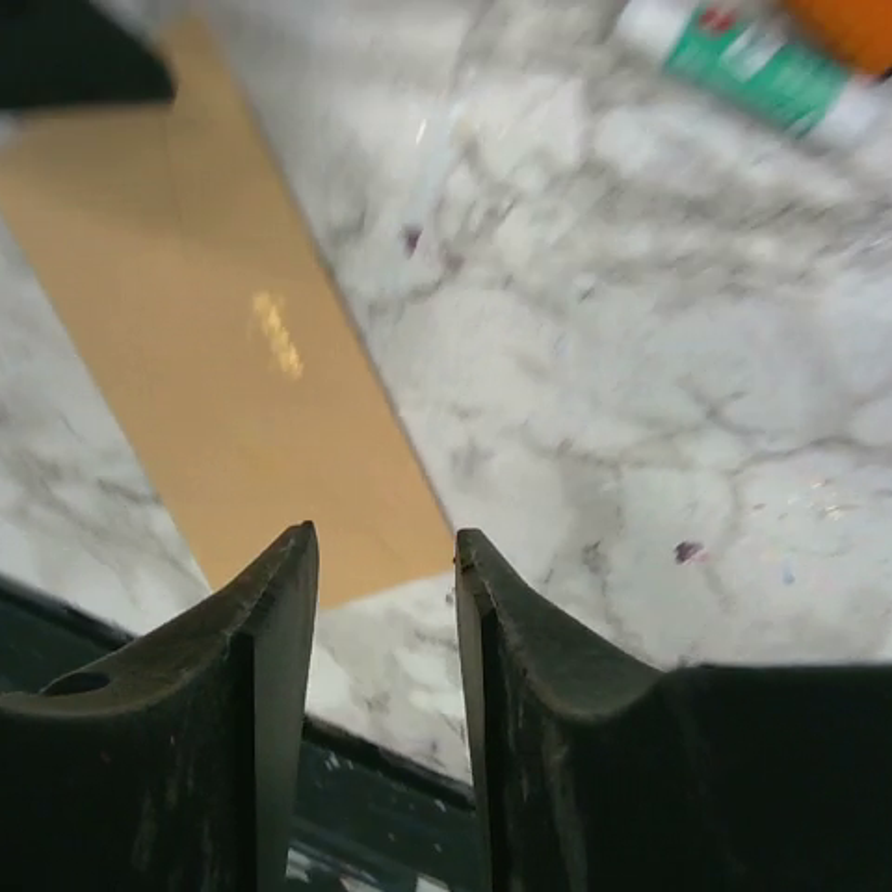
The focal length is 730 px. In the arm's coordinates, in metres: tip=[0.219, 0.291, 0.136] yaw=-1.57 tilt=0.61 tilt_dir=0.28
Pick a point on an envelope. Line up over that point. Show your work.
Envelope: pixel (155, 222)
Going straight down, the gripper lands at: (467, 407)
Offset right in the picture ≈ -0.117 m
Offset up in the picture ≈ 0.068 m
Picture right, in the arm's axes = (cos(yaw), sin(yaw)) = (cos(-1.57), sin(-1.57)) = (0.001, -1.000)
Picture up, in the arm's axes = (-sin(yaw), cos(yaw)) = (1.000, 0.001)
Move = offset right * picture right + offset up * picture up = -0.117 * (0.001, -1.000) + 0.068 * (1.000, 0.001) = (0.068, 0.117) m
Target = tip + move = (0.219, 0.291) + (0.068, 0.117) = (0.287, 0.408) m
Length of the move = sqrt(0.068^2 + 0.117^2) = 0.135 m
Lined up before moving (within 0.02 m)? 0.135 >= 0.02, so no
